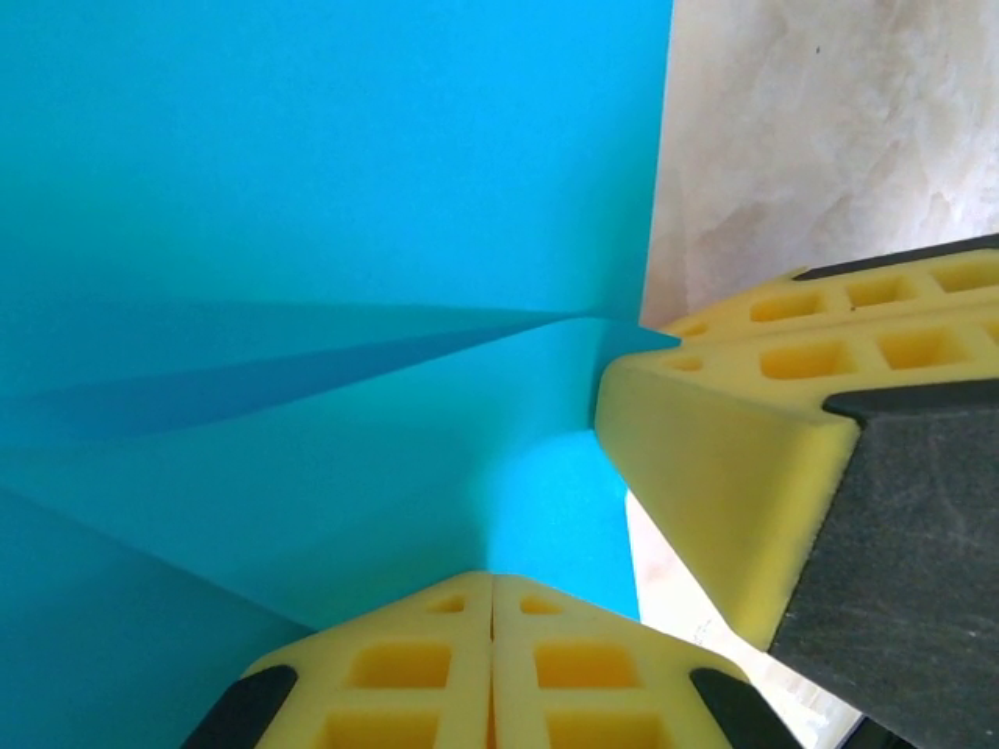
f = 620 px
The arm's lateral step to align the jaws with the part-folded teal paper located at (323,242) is 1.8 centimeters to the left.
